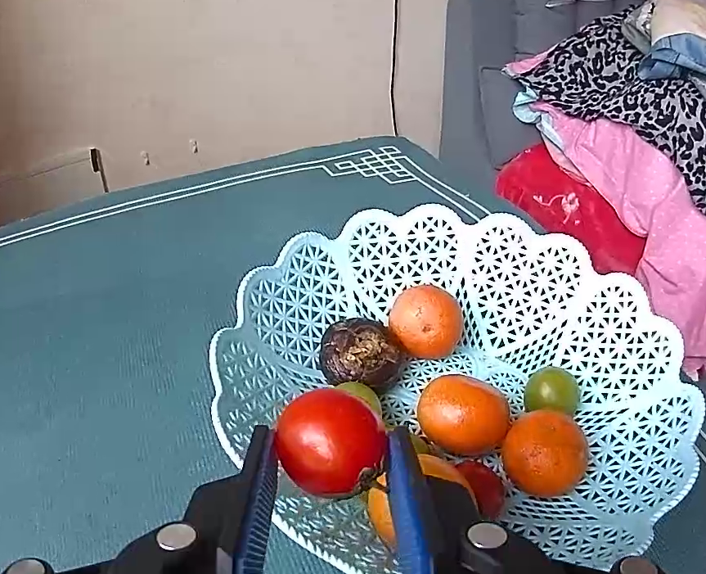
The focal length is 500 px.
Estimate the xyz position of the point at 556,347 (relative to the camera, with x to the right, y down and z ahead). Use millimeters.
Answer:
(114, 32, 263)

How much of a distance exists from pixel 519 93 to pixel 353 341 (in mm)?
1420

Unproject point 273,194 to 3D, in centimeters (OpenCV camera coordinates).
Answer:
(-6.8, -8.0, 42.7)

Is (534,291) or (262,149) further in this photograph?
(262,149)

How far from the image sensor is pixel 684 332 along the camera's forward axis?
991 mm

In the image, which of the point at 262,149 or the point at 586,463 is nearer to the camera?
the point at 586,463

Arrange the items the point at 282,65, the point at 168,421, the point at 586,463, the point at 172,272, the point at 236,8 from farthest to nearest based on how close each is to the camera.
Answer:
the point at 282,65
the point at 236,8
the point at 172,272
the point at 168,421
the point at 586,463

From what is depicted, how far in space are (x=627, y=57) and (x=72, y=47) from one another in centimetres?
152.8

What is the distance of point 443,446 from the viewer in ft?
0.689

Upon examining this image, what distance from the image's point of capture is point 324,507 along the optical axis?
6.61 inches

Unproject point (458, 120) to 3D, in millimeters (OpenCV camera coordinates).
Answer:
(359, -563, 1617)

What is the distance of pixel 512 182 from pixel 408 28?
1.941 ft

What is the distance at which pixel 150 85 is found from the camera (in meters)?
1.187

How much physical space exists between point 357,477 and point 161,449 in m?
0.151

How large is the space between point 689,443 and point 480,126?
1525 mm

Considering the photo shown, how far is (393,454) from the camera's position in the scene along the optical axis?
0.361 ft

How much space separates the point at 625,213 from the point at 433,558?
1.308 m

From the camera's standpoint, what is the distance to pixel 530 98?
4.537 ft

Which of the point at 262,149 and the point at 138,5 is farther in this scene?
the point at 262,149

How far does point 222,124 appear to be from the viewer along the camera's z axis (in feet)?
4.427

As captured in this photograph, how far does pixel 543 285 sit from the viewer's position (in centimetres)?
27.6

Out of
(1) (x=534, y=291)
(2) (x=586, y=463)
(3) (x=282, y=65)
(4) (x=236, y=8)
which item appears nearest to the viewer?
(2) (x=586, y=463)

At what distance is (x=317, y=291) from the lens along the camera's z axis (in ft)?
0.873
